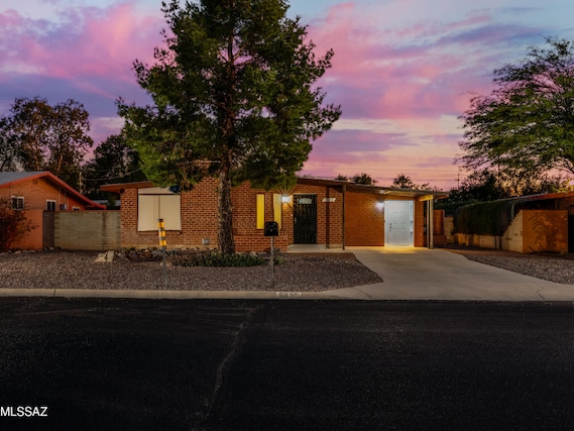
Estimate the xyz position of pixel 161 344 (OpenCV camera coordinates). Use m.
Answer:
(-1.59, 1.64, 6.44)

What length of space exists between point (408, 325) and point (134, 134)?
10.7 m

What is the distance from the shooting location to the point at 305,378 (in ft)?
16.8

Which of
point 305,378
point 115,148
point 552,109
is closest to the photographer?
point 305,378

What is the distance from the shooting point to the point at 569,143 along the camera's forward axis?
57.0 ft

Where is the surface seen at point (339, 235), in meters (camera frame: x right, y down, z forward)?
(2.31, 0.89, 22.37)

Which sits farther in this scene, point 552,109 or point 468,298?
point 552,109

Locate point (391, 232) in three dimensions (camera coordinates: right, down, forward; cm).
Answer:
(501, 82, 2430)

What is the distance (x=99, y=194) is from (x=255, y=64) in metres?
52.3

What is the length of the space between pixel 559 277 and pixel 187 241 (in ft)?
46.2

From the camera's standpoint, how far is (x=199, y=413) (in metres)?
4.16

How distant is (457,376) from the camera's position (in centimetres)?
521

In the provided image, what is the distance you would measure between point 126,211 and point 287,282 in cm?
1216

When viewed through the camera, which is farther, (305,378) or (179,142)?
(179,142)

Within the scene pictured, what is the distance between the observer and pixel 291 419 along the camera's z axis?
4.06m

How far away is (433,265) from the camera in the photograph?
617 inches

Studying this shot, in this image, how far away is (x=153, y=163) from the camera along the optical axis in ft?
50.5

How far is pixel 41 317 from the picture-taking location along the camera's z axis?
26.8 feet

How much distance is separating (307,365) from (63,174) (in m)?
52.5

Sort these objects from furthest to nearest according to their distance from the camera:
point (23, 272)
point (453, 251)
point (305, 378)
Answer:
point (453, 251)
point (23, 272)
point (305, 378)

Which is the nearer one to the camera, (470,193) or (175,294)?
(175,294)

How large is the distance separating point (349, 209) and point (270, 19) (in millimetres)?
10779

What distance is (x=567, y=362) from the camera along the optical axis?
18.8ft
